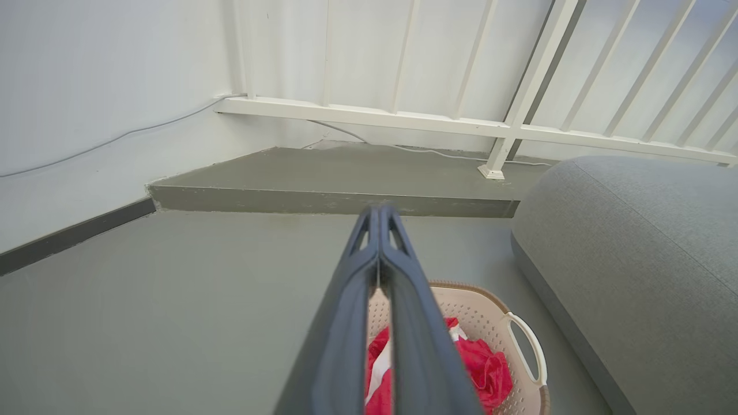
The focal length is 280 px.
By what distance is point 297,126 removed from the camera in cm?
93.2

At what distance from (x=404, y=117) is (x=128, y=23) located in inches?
24.55

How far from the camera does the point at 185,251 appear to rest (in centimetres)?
61.8

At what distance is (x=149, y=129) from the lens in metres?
0.602

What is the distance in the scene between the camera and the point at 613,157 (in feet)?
1.847

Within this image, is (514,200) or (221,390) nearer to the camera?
(221,390)

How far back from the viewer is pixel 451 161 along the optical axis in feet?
3.308

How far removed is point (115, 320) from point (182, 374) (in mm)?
172

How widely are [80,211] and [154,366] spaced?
0.384 m

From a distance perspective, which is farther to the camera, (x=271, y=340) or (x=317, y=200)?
(x=317, y=200)

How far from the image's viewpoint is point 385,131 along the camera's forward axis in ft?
3.299

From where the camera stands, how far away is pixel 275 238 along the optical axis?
69.0 centimetres

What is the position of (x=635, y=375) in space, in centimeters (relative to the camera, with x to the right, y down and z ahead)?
(39.7, 26.3, 38.9)

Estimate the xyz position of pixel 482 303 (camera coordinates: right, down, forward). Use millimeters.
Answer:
(202, 185, 491)

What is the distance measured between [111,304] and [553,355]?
2.783ft

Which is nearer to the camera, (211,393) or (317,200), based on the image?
(211,393)

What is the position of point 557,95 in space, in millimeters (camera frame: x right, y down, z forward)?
(667, -361, 973)

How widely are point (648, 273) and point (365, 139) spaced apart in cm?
81.4

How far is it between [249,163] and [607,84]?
113.0 centimetres

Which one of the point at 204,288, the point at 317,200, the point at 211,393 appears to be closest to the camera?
the point at 211,393

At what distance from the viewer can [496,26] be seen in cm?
87.9

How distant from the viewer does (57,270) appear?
1.740 feet

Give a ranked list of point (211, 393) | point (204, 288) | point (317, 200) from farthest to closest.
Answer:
1. point (317, 200)
2. point (204, 288)
3. point (211, 393)
